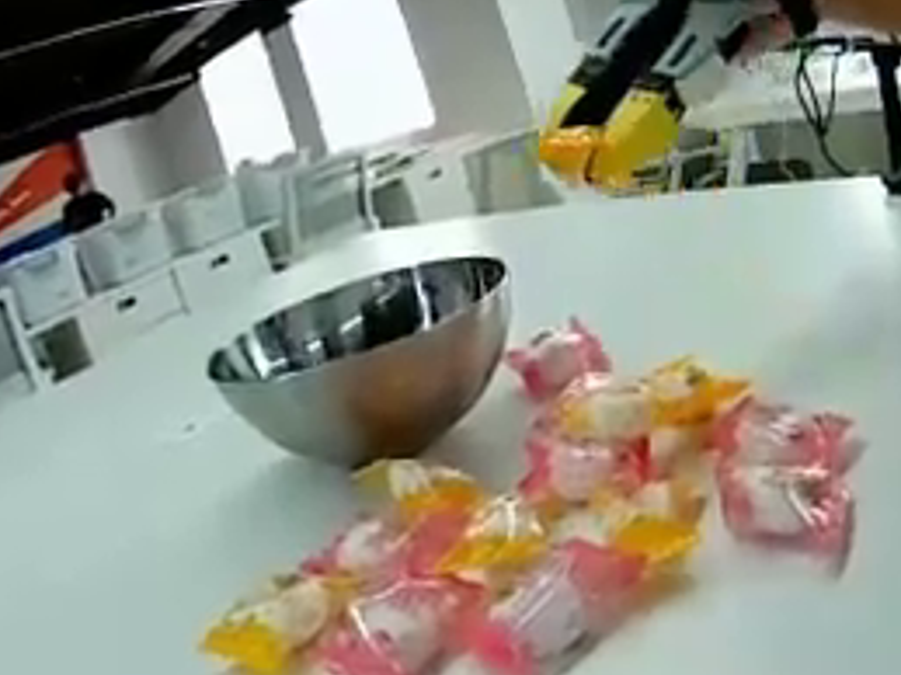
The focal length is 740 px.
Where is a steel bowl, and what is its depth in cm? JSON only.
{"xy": [370, 367], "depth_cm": 37.0}
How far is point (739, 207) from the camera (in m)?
0.812
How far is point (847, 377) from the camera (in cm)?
37.0
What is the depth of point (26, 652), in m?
0.342
